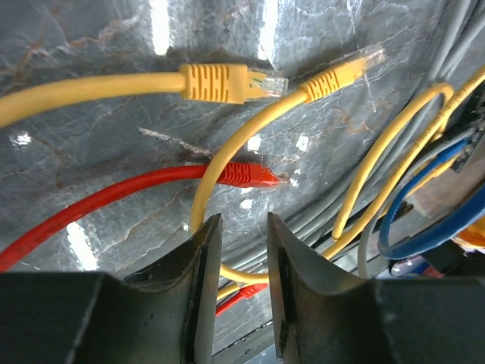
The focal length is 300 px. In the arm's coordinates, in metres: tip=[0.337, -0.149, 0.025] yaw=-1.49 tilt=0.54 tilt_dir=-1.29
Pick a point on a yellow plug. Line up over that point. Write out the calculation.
Yellow plug: pixel (231, 83)
Going straight down, the gripper lands at: (226, 197)
Error right in the picture ≈ 0.000 m
Error up in the picture ≈ 0.069 m
Picture right, in the arm's axes = (cos(yaw), sin(yaw)) = (cos(-1.49), sin(-1.49)) = (0.081, -0.997)
Picture up, in the arm's axes = (-sin(yaw), cos(yaw)) = (0.997, 0.081)
Move = error right · picture right + error up · picture up = 0.000 · (0.081, -0.997) + 0.069 · (0.997, 0.081) = (0.069, 0.006) m
New position = tip + move = (0.337, -0.149) + (0.069, 0.006) = (0.406, -0.143) m
Distance to move = √(0.069² + 0.006²) = 0.069 m
Lined up before the move (within 0.02 m)? 0.069 ≥ 0.02, so no
